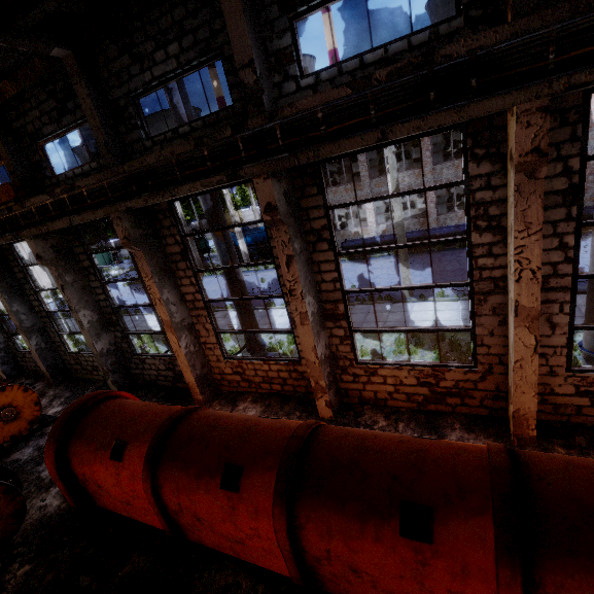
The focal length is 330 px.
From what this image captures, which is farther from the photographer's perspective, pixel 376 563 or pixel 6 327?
pixel 6 327

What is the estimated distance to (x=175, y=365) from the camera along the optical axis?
39.6 ft

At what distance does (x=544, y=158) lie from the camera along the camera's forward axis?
4719 millimetres

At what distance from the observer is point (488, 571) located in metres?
3.69

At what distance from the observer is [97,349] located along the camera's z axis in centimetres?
1236

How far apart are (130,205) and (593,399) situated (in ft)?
37.4

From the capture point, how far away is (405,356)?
11707mm

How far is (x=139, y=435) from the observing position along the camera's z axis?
6905mm

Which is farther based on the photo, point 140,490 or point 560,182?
point 140,490

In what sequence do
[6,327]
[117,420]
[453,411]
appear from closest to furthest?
[117,420] < [453,411] < [6,327]

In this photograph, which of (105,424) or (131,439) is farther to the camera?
(105,424)

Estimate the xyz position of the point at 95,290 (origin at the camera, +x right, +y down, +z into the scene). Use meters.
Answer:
(-7.38, -0.21, 12.25)

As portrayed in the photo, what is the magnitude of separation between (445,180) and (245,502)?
24.1 meters

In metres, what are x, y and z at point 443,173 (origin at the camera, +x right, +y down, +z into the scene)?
(10.28, -8.64, 23.12)

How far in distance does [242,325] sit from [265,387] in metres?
2.22

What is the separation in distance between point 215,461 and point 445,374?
5.48m

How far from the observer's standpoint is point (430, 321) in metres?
13.7

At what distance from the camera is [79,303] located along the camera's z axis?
11.9m

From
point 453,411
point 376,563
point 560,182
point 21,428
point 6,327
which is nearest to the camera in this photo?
point 376,563

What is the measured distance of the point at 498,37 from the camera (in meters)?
4.47

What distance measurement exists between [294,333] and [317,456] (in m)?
4.31

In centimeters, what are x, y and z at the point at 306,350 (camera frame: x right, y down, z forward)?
(24, 135, 821)

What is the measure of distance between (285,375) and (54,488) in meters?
7.01
